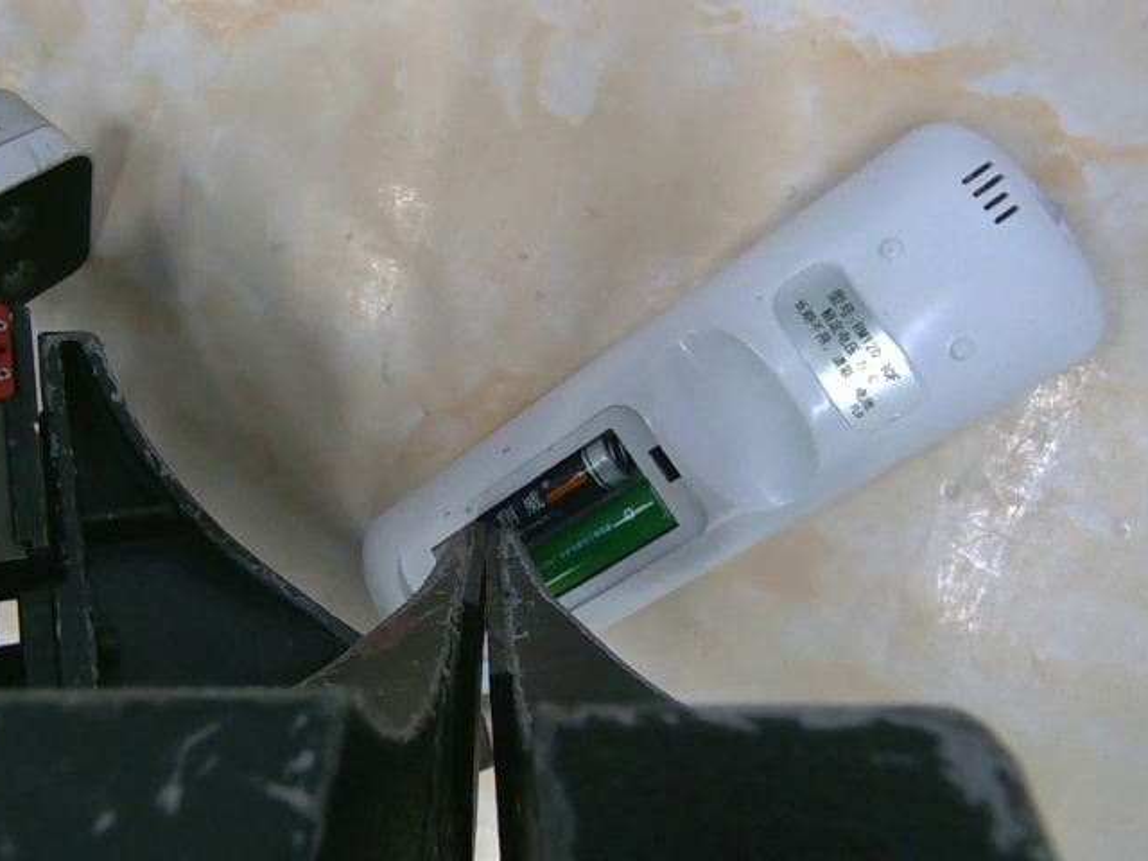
**Estimate the remote control seen at <826, 377>'s real width, not how big it looks in the image.
A: 4 cm B: 7 cm**
A

**please estimate depth for the batteries seen at <607, 515>
A: 14 cm B: 22 cm**
A

**Estimate the physical length of the remote control seen at <826, 377> from the picture.
A: 14 cm B: 28 cm C: 7 cm D: 4 cm**
A

